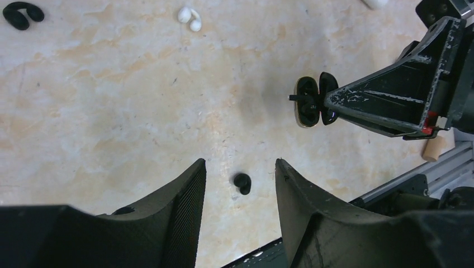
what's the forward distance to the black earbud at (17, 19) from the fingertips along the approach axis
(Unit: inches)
roughly 4.7 in
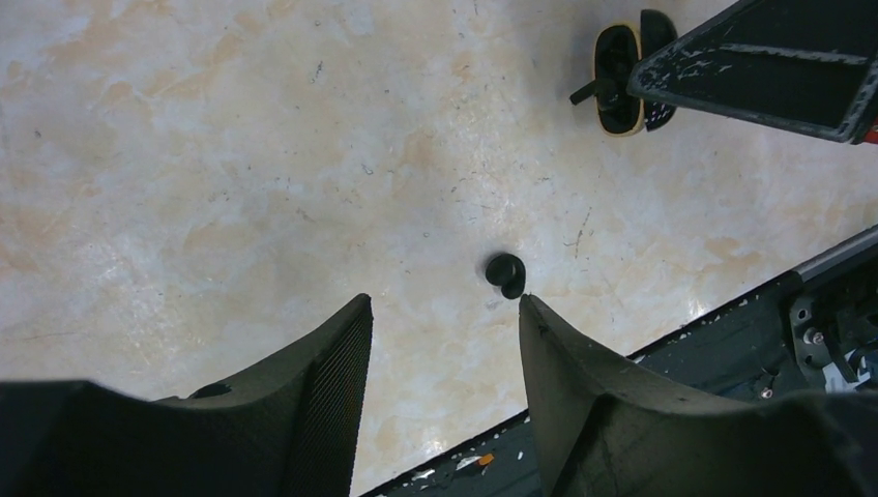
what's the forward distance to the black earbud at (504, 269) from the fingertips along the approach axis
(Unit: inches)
roughly 2.8 in
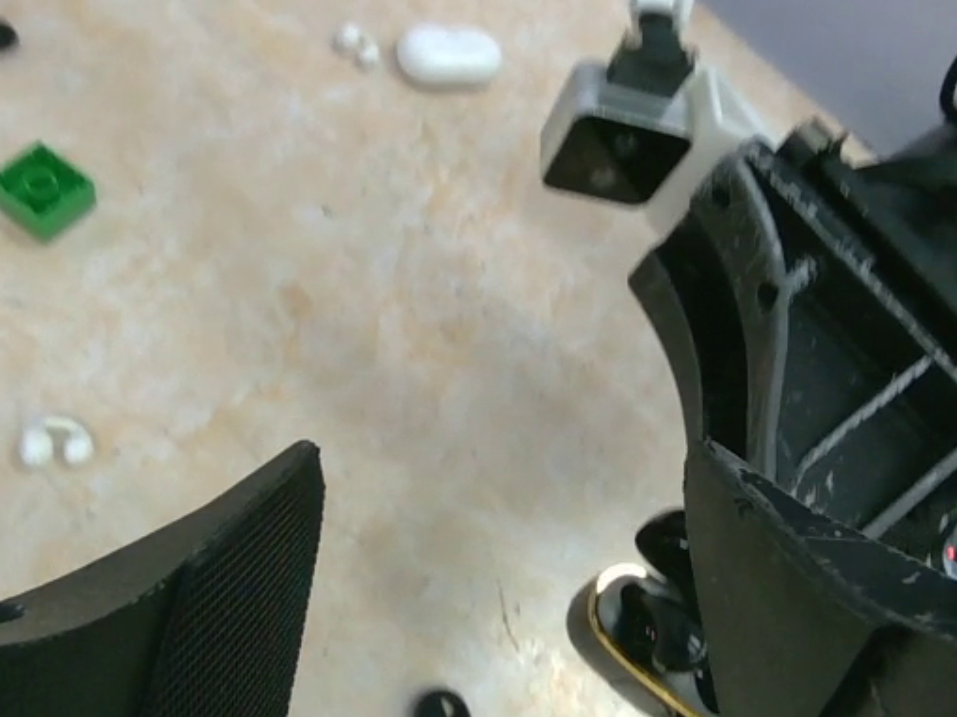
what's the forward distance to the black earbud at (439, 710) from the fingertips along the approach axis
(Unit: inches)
roughly 1.1 in
